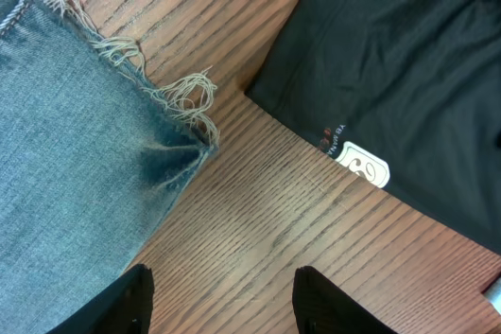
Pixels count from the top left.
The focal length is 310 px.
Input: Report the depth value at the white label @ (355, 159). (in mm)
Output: 176mm, roughly.
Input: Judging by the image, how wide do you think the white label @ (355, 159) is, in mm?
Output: 13mm, roughly.
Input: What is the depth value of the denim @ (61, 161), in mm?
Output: Around 161mm.
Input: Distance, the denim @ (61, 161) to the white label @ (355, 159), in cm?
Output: It comes to 16.2cm.
